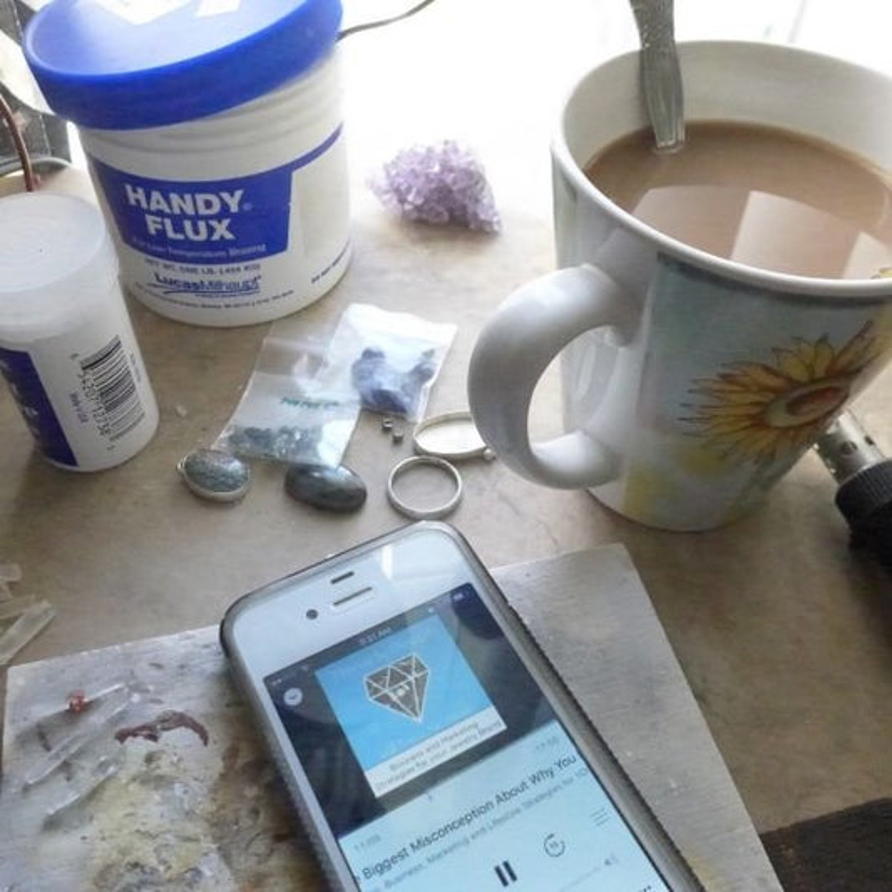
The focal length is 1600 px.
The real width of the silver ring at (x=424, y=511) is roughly 18 mm.
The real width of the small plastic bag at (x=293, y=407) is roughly 33 mm.
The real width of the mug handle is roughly 33 mm.
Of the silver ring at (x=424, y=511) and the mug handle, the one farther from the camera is the silver ring.
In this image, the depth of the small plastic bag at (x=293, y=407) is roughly 414 mm.
